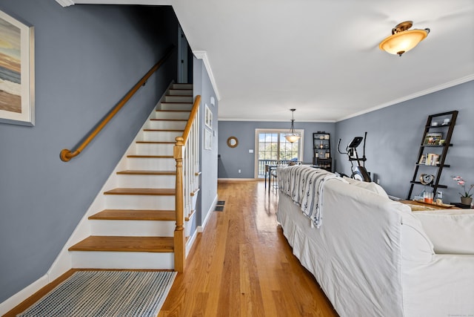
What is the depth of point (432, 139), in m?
3.691
